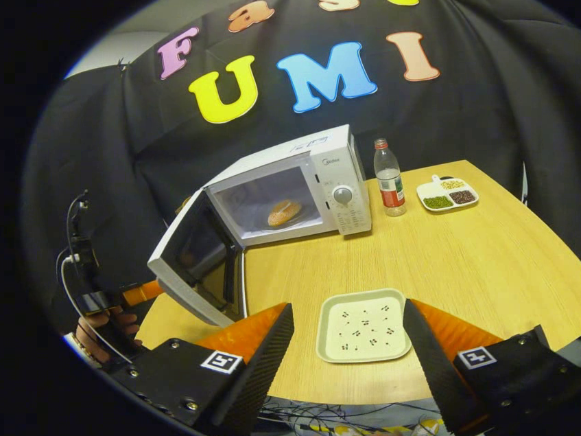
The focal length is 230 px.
Prompt: What's the z-distance of the empty square plate at 363,325 from the camera? A rough figure will do. Tell me briefly.
Response: Approximately 31 centimeters.

Prompt: Camera-to-white microwave oven at 344,169 range? A rough figure will do. Tell me briefly.
Response: Around 43 centimeters.

Prompt: Say which is nearer to the lens: the plastic bottle at 389,179 or the round bread roll at 284,212. Answer in a sentence.
Response: The nearer one is the plastic bottle.

